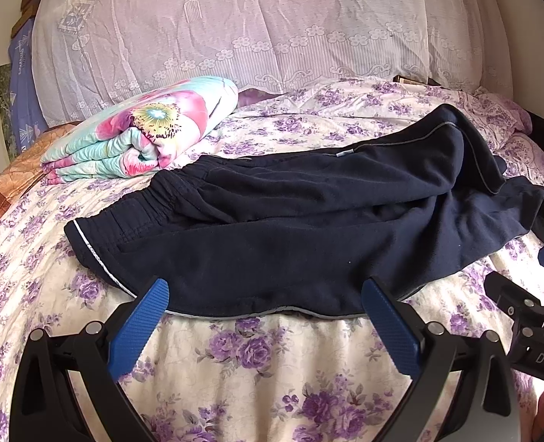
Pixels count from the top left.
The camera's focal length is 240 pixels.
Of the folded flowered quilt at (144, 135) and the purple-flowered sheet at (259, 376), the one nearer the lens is the purple-flowered sheet.
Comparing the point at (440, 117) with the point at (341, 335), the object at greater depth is the point at (440, 117).
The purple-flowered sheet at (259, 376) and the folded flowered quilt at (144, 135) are 14 in apart.
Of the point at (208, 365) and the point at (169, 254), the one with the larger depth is the point at (169, 254).
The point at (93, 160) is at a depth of 14 in.
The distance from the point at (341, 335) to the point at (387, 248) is 3 in.
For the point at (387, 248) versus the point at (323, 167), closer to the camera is the point at (387, 248).
